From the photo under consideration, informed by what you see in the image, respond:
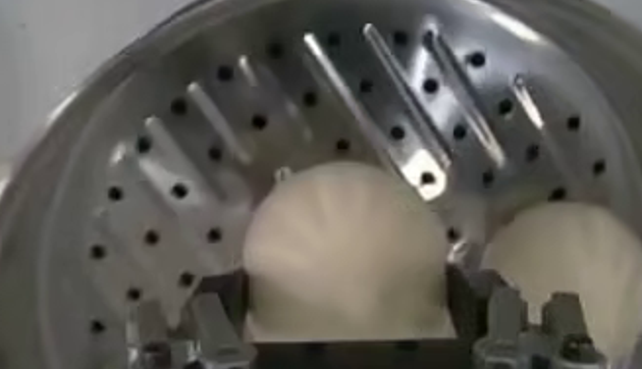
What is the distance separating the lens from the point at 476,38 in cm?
26.5

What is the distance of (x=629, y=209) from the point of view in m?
0.29

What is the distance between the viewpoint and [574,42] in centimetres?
25.0

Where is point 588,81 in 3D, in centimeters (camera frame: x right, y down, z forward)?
(11.3, -4.4, 26.9)

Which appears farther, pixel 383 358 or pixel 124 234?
pixel 124 234

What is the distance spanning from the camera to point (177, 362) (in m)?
0.16

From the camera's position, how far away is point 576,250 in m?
0.28

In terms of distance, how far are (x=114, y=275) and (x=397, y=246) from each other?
0.433 feet

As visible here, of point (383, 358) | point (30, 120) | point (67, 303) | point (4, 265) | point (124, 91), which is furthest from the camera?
point (30, 120)

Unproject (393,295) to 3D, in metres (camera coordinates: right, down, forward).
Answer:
(0.026, 0.039, 0.230)

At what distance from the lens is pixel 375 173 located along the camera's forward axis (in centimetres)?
24.4

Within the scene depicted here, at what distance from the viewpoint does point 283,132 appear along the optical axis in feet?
0.90

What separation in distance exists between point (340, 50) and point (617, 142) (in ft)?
0.42

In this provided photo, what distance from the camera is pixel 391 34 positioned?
266mm

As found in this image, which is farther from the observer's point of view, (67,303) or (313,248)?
(67,303)

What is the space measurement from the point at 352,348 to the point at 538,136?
6.19 inches

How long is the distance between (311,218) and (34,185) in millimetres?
98

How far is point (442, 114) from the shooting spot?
0.909 feet

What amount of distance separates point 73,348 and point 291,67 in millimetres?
157

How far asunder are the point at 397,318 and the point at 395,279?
1.4 centimetres

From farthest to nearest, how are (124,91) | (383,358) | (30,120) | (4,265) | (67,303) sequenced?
(30,120) > (67,303) > (124,91) > (4,265) > (383,358)

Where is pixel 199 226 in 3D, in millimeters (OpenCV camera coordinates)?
(-53, 18, 283)
